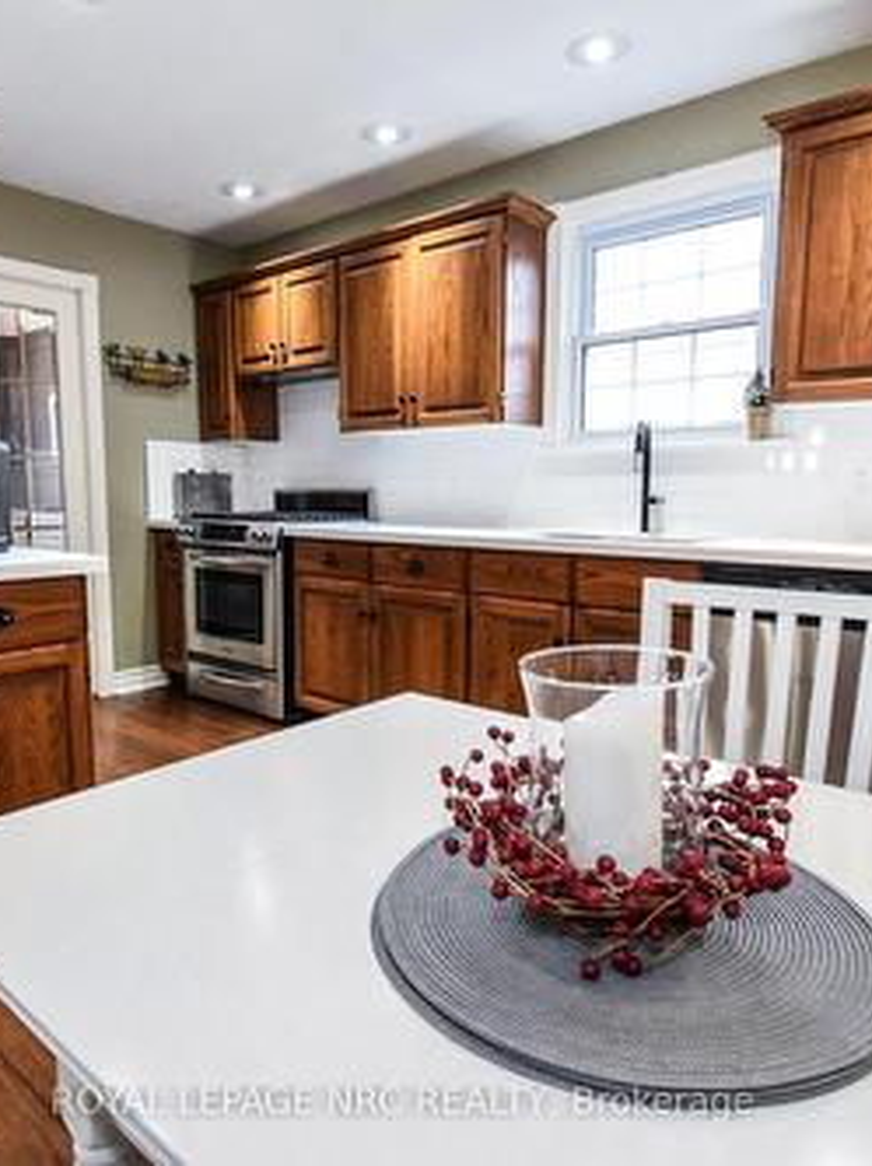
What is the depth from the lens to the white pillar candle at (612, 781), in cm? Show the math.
Edges: (630, 687), (630, 875)
True span across the view: about 14.9 cm
Span in pixels = 875 - 687 = 188 px
Focal length: about 810 px
Distance = focal length * true span / span in pixels = 810 * 14.9 / 188 = 64.2 cm
